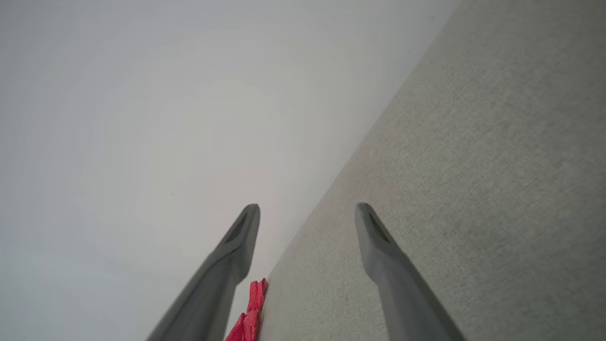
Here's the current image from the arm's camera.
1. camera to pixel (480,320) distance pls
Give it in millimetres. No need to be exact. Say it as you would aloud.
One hundred forty-three millimetres
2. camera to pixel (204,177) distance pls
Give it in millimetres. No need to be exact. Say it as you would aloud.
Six hundred thirty-six millimetres
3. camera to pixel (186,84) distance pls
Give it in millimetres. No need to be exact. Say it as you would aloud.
Five hundred eleven millimetres
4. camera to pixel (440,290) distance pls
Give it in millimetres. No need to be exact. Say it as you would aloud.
One hundred seventy-two millimetres
